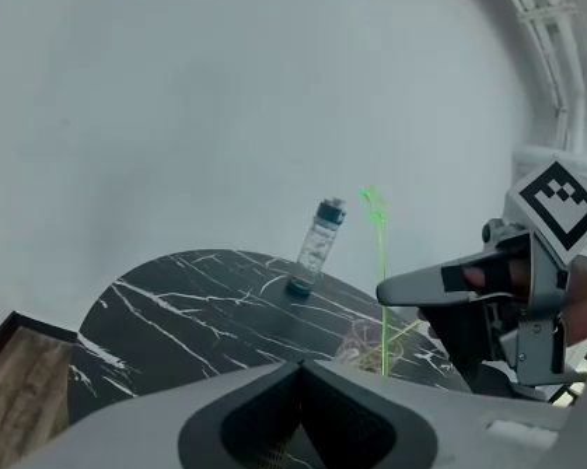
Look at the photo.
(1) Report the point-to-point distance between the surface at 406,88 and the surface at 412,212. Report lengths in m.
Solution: 0.607m
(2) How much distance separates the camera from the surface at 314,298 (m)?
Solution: 0.545m
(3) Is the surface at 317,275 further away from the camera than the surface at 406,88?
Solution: no
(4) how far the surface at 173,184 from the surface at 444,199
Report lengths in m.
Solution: 1.351m
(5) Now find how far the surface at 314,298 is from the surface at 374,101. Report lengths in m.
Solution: 0.818m
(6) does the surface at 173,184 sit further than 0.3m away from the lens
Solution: yes
